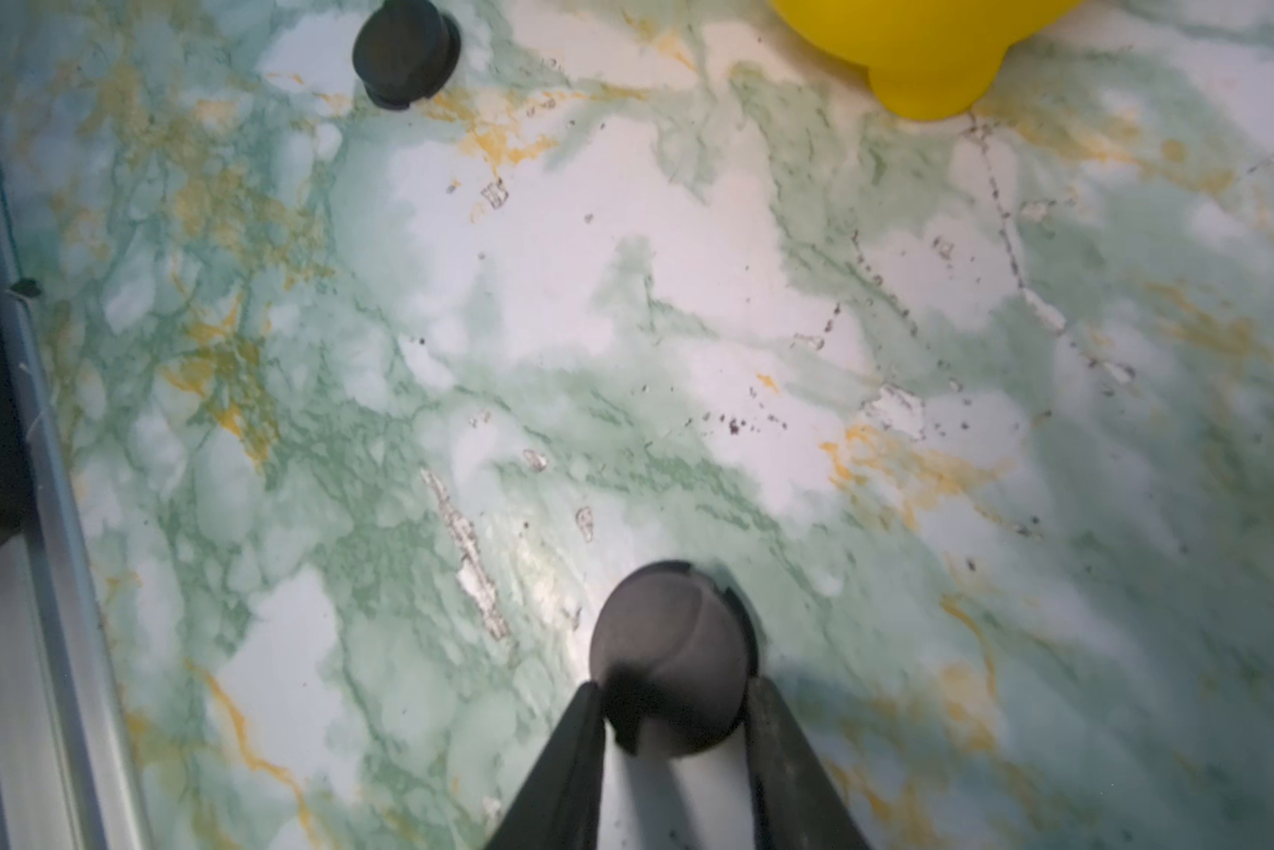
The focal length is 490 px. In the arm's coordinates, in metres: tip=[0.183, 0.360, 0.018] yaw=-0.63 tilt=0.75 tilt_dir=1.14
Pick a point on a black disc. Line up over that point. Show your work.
Black disc: pixel (670, 641)
Spot straight below the gripper: (664, 709)
Gap right in the image ~ 0.002 m
Gap up in the image ~ 0.011 m
Image right, in the arm's axes = (cos(yaw), sin(yaw)) = (cos(-0.63), sin(-0.63)) = (0.808, -0.589)
Image up, in the arm's axes = (-sin(yaw), cos(yaw)) = (0.589, 0.808)
Move = gap right * image right + gap up * image up = 0.002 * (0.808, -0.589) + 0.011 * (0.589, 0.808) = (0.008, 0.008) m
New position = tip + move = (0.183, 0.360) + (0.008, 0.008) = (0.191, 0.368) m
Distance to move = sqrt(0.008**2 + 0.008**2) = 0.011 m
Already lined up (within 0.02 m)? 0.011 < 0.02, so yes
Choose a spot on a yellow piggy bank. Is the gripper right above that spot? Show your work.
Yellow piggy bank: pixel (929, 47)
Spot straight below the gripper: (664, 709)
Gap right in the image ~ 0.056 m
Gap up in the image ~ 0.117 m
Image right, in the arm's axes = (cos(yaw), sin(yaw)) = (cos(-0.63), sin(-0.63)) = (0.808, -0.589)
Image up, in the arm's axes = (-sin(yaw), cos(yaw)) = (0.589, 0.808)
Move = gap right * image right + gap up * image up = 0.056 * (0.808, -0.589) + 0.117 * (0.589, 0.808) = (0.114, 0.062) m
New position = tip + move = (0.183, 0.360) + (0.114, 0.062) = (0.297, 0.422) m
Distance to move = sqrt(0.114**2 + 0.062**2) = 0.130 m
Lined up (within 0.02 m)? 0.130 >= 0.02, so no
